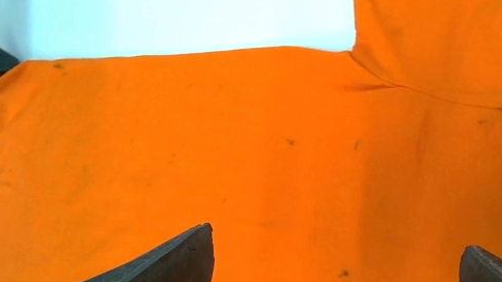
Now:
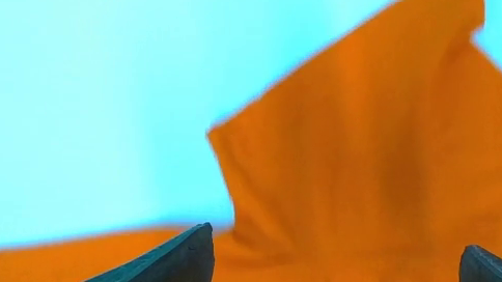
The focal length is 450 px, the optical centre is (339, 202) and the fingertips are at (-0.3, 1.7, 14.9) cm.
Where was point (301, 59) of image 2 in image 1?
out of view
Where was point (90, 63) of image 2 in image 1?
out of view
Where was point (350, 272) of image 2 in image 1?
[451, 108]
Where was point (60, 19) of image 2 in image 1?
out of view
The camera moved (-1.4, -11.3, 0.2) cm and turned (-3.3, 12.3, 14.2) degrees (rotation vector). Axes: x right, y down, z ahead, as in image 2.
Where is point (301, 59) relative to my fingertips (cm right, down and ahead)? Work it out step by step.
Same point in image 1: out of view, so can't triangulate
Estimated depth ~ 24.6 cm
Right of the camera = (x - centre x) * depth / focal length = (301 - 339) * 24.6 / 450 = -2.1 cm
Down from the camera = (y - centre y) * depth / focal length = (59 - 202) * 24.6 / 450 = -7.8 cm
Offset = (right, down, depth) - fingertips = (-2.1, -7.8, 24.6) - (-0.3, 1.7, 14.9) = (-1.8, -9.5, 9.7) cm
If I closed now, would that point be between the fingertips? no
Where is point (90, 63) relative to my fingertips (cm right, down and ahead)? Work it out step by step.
Same point in image 1: out of view, so can't triangulate
Estimated depth ~ 26.6 cm
Right of the camera ~ -14.9 cm
Down from the camera ~ -8.3 cm
Offset = (right, down, depth) - fingertips = (-14.9, -8.3, 26.6) - (-0.3, 1.7, 14.9) = (-14.6, -10.0, 11.7) cm
If I closed now, would that point be between the fingertips? no
